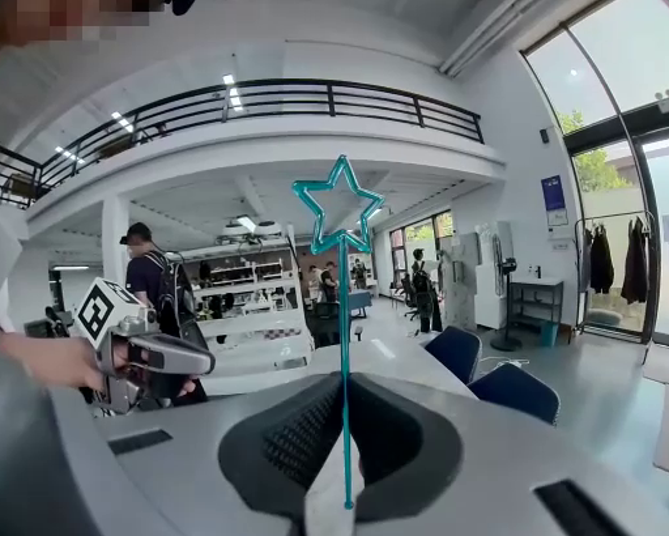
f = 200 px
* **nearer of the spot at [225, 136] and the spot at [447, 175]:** the spot at [225, 136]
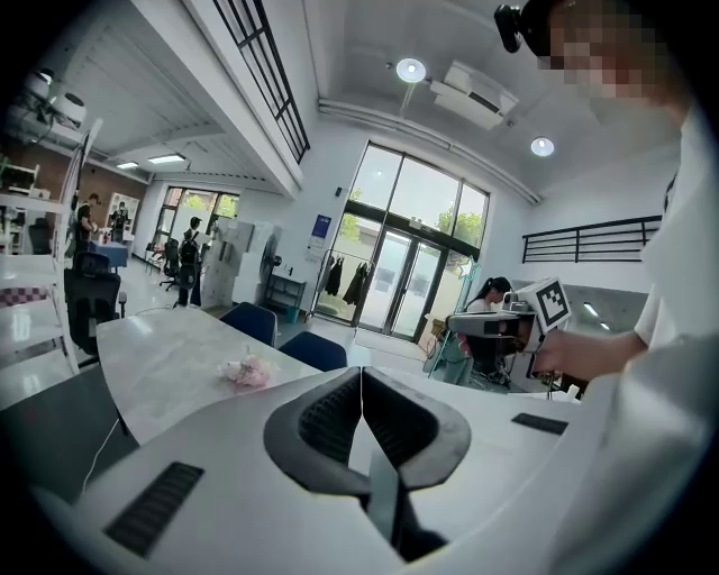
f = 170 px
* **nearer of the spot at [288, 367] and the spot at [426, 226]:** the spot at [288, 367]
